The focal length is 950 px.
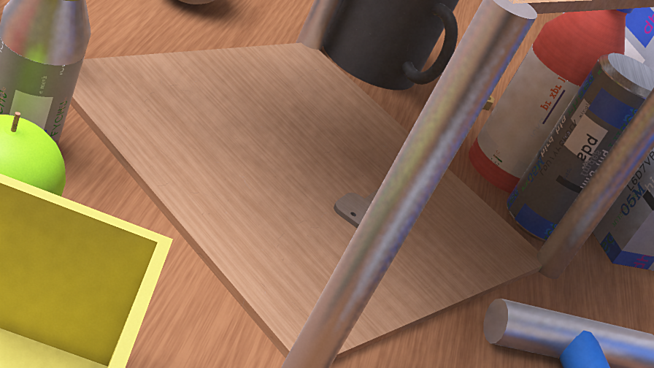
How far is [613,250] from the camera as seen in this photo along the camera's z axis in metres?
0.69

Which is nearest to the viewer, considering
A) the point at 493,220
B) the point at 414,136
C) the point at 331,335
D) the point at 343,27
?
the point at 414,136

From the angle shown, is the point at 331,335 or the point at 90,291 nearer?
the point at 90,291

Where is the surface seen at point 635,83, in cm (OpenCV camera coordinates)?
(19.7, -6.4, 60.4)

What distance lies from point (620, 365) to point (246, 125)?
0.28 metres

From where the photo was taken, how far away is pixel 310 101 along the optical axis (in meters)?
0.69

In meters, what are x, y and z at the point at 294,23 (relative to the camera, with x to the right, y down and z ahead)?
(-0.027, -0.134, 0.794)

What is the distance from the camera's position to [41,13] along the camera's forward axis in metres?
0.47

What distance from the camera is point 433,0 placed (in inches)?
28.46

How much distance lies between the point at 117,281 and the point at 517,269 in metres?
0.31

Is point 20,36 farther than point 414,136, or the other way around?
point 20,36

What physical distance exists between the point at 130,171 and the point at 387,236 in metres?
0.20

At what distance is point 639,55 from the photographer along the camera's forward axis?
701 millimetres

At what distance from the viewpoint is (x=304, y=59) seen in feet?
2.42

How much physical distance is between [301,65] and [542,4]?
36.7 centimetres

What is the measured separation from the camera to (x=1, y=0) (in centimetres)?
64.0

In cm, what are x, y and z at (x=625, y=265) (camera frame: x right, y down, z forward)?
(21.9, 6.0, 69.5)

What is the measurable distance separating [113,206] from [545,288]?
0.29 metres

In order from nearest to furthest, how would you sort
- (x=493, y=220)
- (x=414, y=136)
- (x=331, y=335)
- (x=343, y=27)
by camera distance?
(x=414, y=136), (x=331, y=335), (x=493, y=220), (x=343, y=27)

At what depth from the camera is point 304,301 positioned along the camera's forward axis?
513 mm

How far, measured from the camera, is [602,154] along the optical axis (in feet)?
2.06

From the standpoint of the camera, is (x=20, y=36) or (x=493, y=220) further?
(x=493, y=220)

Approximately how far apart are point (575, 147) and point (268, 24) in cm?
27.7
